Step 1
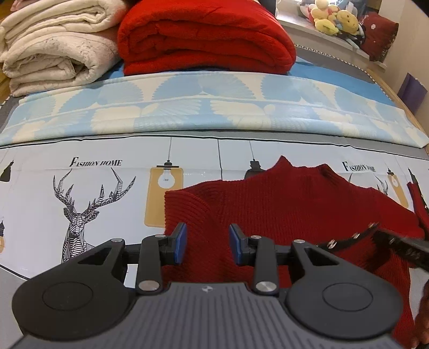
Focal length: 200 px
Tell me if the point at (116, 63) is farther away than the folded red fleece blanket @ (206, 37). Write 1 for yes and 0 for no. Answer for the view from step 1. 1
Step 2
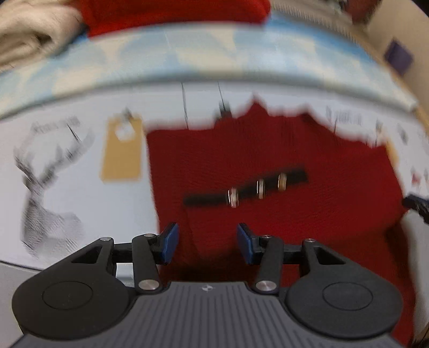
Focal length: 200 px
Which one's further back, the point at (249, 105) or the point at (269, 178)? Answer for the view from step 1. point at (249, 105)
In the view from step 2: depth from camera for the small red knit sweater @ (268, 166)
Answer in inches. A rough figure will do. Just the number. 10
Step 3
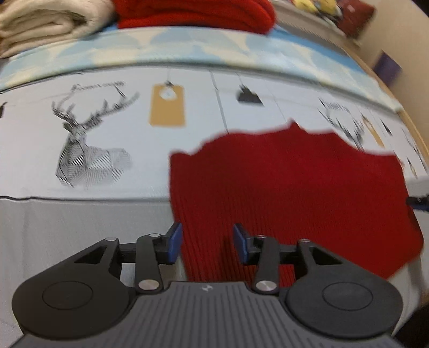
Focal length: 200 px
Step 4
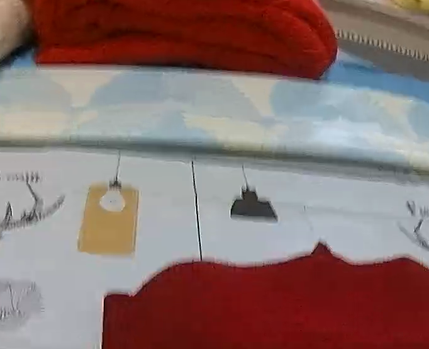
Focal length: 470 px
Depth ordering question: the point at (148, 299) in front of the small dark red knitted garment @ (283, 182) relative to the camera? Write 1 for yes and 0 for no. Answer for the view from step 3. 1
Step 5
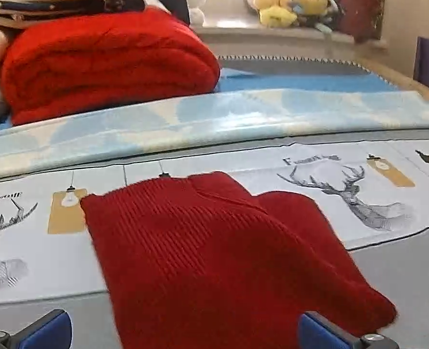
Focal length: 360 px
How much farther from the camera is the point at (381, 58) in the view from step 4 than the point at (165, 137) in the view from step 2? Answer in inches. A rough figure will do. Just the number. 39
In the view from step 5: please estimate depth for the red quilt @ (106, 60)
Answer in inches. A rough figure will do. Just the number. 33
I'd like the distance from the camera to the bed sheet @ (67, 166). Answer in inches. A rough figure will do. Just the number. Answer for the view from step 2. 9
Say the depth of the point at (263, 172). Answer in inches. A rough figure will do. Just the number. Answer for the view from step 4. 25
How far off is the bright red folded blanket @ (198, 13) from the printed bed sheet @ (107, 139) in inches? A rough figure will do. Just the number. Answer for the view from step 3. 22
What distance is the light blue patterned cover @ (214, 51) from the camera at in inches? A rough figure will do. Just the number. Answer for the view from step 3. 18
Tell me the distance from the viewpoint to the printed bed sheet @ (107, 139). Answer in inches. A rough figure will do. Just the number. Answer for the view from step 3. 11
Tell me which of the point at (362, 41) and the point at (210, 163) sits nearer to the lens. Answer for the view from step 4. point at (210, 163)
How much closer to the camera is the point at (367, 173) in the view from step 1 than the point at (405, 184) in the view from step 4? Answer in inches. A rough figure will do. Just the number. 12
